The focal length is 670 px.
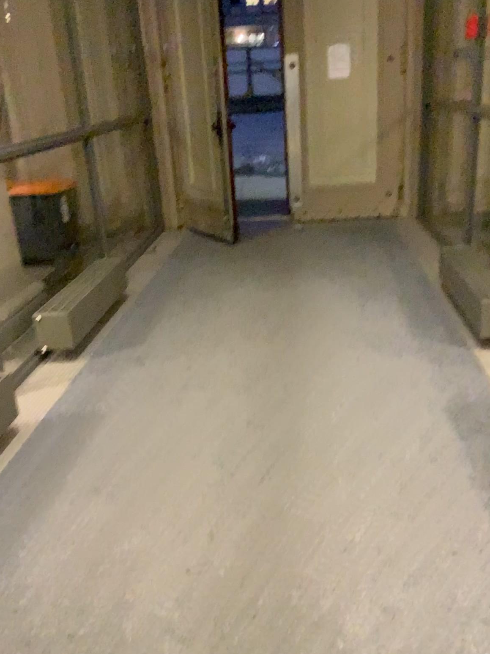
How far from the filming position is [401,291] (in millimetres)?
4362

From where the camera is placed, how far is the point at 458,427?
2.74 meters

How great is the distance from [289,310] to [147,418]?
1.45 metres

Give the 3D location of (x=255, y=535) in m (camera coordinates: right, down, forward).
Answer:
(0.03, 0.68, 2.19)

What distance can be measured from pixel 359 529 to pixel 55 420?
1.51m

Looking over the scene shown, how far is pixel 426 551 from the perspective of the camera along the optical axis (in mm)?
2063

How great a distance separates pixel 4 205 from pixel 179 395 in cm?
131

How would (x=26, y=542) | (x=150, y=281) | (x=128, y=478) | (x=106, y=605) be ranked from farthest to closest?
(x=150, y=281) → (x=128, y=478) → (x=26, y=542) → (x=106, y=605)

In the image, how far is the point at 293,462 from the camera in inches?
102

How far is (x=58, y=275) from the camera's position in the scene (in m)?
4.70

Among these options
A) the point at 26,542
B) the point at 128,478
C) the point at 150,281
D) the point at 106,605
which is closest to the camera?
the point at 106,605

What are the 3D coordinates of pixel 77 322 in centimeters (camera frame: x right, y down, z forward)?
(-94, -2, 383)

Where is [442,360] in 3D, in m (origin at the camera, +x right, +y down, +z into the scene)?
(0.99, 0.17, 3.35)

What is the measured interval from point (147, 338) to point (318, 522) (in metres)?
1.92

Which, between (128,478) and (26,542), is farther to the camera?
(128,478)

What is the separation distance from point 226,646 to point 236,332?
2245 millimetres

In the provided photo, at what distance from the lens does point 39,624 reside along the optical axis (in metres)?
1.90

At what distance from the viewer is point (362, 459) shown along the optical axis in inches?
101

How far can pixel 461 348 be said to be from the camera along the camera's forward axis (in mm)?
3491

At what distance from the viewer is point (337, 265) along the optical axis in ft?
16.2

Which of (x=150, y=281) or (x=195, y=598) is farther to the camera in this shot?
(x=150, y=281)

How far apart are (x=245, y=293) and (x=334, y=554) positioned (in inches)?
102
